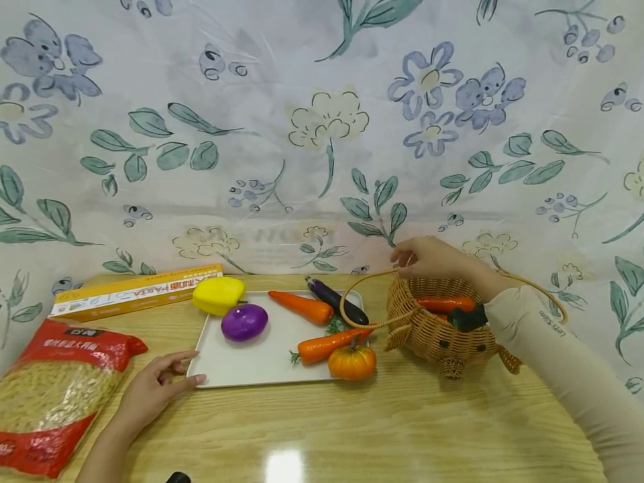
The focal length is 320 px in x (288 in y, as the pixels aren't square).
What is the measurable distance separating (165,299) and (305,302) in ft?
0.910

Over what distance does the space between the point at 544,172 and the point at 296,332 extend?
22.81 inches

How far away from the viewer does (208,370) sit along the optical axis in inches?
22.03

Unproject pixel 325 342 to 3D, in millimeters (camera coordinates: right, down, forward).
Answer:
(7, 196, 562)

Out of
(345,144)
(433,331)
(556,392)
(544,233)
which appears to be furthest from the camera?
(544,233)

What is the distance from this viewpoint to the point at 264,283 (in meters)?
0.719

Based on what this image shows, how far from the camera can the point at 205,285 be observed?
629 millimetres

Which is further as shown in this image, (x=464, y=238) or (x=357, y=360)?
(x=464, y=238)

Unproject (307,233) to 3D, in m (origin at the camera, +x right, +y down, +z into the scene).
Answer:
(-0.029, -0.019, 0.675)

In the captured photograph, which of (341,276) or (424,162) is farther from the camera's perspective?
(341,276)

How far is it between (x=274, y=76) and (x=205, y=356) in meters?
0.512

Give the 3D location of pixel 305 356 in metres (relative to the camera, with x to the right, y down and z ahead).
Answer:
(-0.027, 0.220, 0.559)

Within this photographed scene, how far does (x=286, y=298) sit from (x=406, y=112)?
44.4 cm

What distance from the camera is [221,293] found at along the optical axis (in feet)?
2.069

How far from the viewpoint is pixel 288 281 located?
2.386ft

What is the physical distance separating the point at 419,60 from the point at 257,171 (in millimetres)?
324

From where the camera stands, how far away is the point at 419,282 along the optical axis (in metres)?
0.683

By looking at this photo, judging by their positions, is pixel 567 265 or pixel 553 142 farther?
pixel 567 265

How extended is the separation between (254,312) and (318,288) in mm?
143

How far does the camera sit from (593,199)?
20.34 inches

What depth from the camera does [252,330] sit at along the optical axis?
593mm

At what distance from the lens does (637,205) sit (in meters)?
0.437

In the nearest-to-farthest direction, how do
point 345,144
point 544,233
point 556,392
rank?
point 556,392, point 345,144, point 544,233
